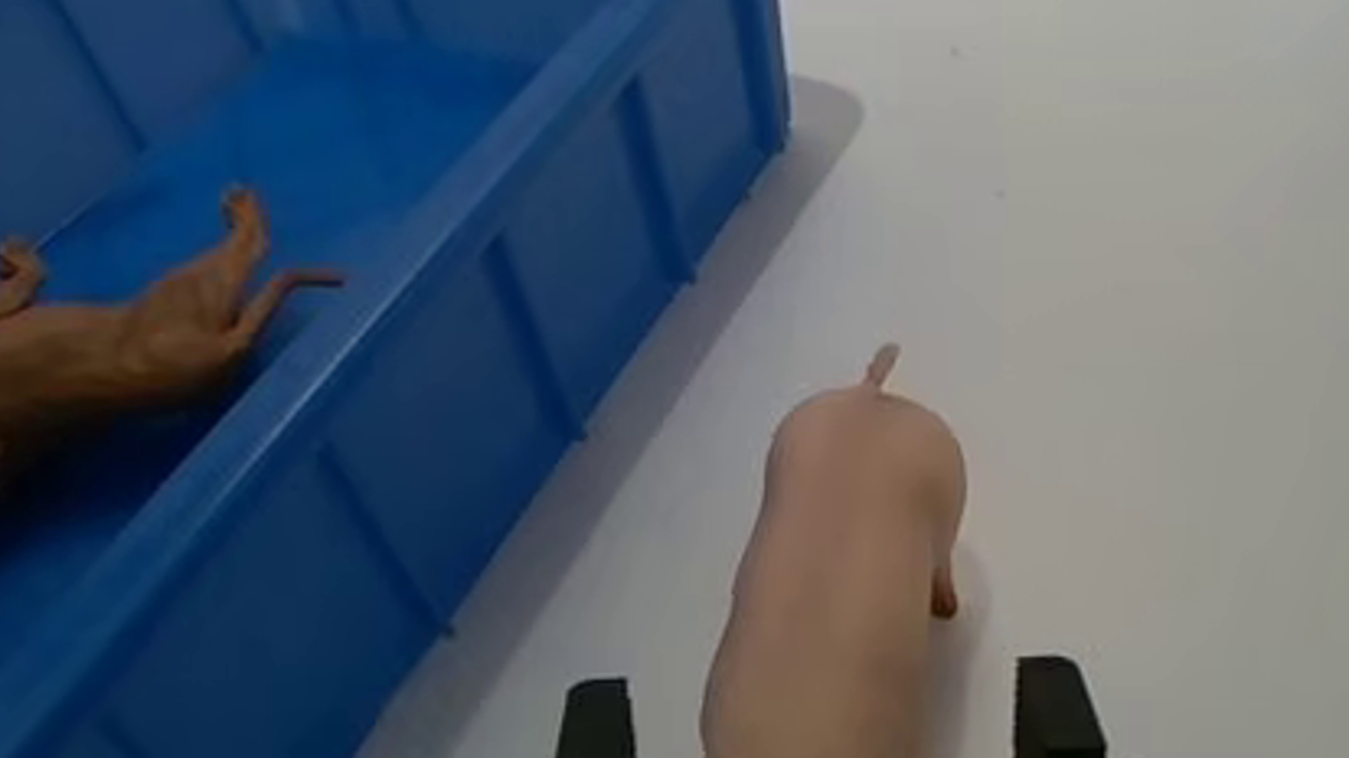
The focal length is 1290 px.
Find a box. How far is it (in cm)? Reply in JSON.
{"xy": [504, 325], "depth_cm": 22.0}
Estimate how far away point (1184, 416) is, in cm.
24.7
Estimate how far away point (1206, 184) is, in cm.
28.9
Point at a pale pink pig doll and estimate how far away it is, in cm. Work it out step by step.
Location: (828, 586)
Edge pixels: (719, 641), (929, 725)
Size in pixels = sqrt((929 - 719)^2 + (725 - 641)^2) = 226 px
Actual size ≈ 3.2 cm
Distance = focal length * actual size / size in pixels = 1290 * 3.2 / 226 = 18.3 cm
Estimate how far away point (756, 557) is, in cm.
18.1
